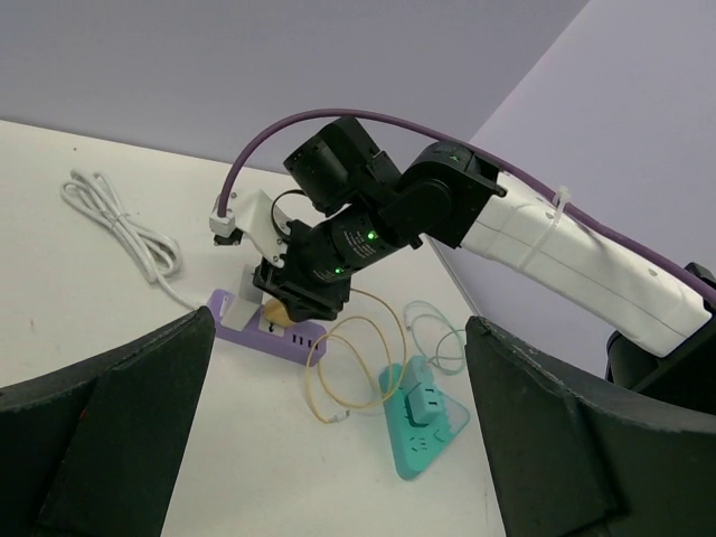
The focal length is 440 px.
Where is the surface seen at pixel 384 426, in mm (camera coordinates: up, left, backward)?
(-207, -37, -583)

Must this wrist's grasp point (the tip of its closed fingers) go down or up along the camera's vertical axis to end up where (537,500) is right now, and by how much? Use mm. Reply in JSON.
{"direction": "down", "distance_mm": 30}

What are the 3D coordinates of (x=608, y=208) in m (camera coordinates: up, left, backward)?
(0.114, -0.457, -0.789)

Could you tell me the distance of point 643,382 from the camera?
13.33 inches

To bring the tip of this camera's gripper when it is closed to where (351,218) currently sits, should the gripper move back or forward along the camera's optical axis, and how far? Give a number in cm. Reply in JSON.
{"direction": "forward", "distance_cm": 23.3}

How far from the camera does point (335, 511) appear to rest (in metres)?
0.473

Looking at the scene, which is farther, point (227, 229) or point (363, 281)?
point (363, 281)

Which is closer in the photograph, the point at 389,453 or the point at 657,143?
the point at 389,453

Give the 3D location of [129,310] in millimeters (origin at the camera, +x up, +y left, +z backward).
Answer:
(-44, 256, -490)

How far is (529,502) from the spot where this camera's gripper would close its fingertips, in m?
0.078

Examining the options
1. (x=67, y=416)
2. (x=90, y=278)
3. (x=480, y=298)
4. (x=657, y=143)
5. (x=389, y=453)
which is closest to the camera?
(x=67, y=416)

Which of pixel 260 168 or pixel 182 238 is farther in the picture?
pixel 260 168

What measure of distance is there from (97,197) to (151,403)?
0.550 metres

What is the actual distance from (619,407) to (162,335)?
0.348ft

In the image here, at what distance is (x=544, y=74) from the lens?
882mm

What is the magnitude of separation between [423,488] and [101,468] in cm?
54.3

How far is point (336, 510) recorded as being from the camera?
1.556ft

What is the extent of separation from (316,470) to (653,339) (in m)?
0.360

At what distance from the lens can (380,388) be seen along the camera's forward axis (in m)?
0.623

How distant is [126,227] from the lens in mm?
552

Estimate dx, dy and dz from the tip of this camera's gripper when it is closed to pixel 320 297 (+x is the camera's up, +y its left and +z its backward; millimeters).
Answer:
(-8, 30, -292)

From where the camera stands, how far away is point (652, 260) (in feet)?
1.114

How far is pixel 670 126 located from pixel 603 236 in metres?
0.549

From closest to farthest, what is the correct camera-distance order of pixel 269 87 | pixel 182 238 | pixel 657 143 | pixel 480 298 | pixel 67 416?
1. pixel 67 416
2. pixel 182 238
3. pixel 269 87
4. pixel 657 143
5. pixel 480 298

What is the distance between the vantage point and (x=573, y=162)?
83.7 centimetres

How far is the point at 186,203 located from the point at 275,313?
0.246 metres

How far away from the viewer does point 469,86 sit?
2.820 feet
